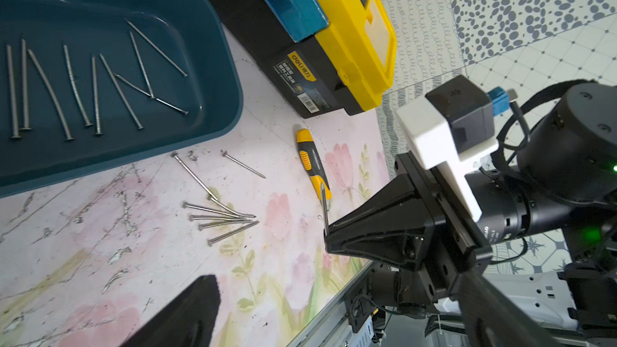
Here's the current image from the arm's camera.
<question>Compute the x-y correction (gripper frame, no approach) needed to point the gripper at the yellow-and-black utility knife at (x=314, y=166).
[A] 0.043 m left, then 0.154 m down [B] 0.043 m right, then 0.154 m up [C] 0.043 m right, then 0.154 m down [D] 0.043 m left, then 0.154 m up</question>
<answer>[A]</answer>
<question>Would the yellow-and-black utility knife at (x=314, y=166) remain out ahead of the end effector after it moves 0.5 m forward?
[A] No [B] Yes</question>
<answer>[A]</answer>
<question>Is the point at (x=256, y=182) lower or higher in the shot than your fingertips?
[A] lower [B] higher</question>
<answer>[B]</answer>
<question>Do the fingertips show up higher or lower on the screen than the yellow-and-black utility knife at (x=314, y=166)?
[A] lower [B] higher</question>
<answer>[A]</answer>
